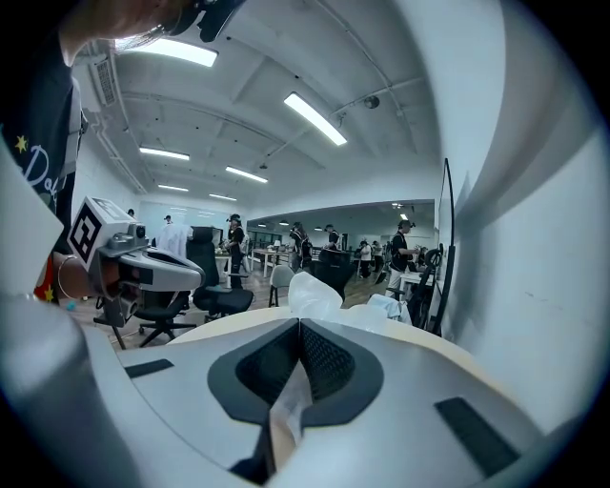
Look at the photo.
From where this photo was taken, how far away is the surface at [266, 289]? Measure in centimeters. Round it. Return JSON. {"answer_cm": 323}
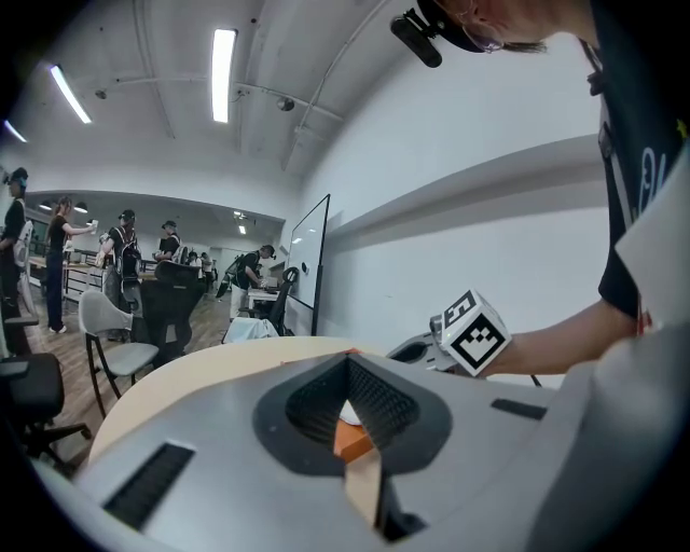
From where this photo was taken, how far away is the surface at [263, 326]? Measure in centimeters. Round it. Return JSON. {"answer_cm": 125}
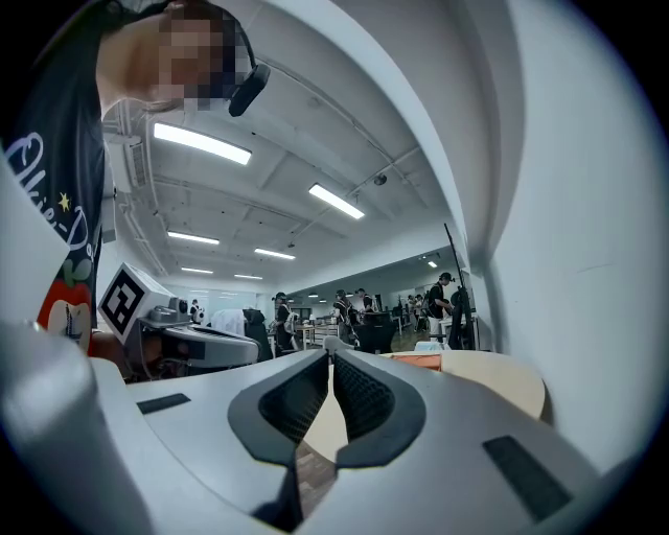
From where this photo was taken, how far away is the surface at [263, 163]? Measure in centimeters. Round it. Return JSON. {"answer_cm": 217}
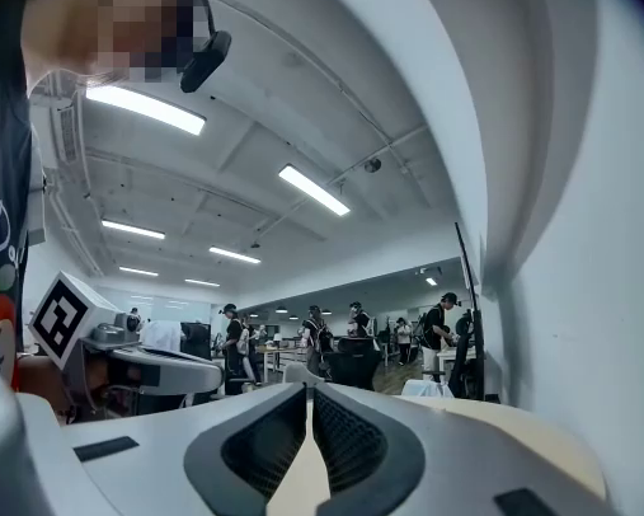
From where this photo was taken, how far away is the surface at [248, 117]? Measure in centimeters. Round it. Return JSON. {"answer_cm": 194}
